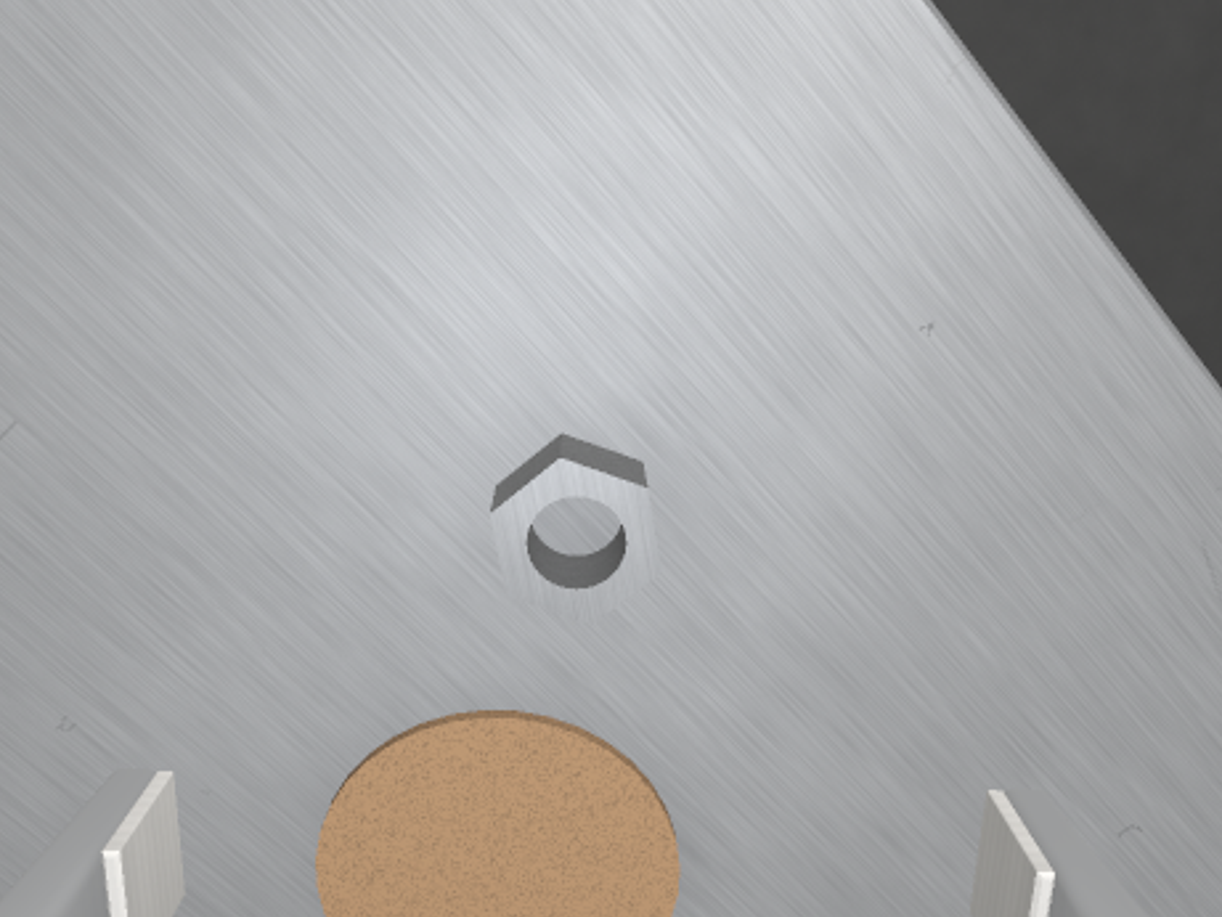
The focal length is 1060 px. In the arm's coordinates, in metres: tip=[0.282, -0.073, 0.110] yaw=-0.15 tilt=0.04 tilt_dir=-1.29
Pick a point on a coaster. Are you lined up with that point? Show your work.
Coaster: pixel (497, 865)
Where the gripper would land: (578, 494)
Offset right in the picture ≈ -0.020 m
Offset up in the picture ≈ -0.119 m
Picture right, in the arm's axes = (cos(yaw), sin(yaw)) = (cos(-0.15), sin(-0.15)) = (0.989, -0.149)
Picture up, in the arm's axes = (-sin(yaw), cos(yaw)) = (0.149, 0.989)
Move = offset right · picture right + offset up · picture up = -0.020 · (0.989, -0.149) + (-0.119) · (0.149, 0.989) = (-0.038, -0.115) m
New position = tip + move = (0.282, -0.073) + (-0.038, -0.115) = (0.244, -0.188) m
Length of the move = √((-0.038)² + (-0.115)²) = 0.121 m
Lined up (within 0.02 m)? 0.121 ≥ 0.02, so no
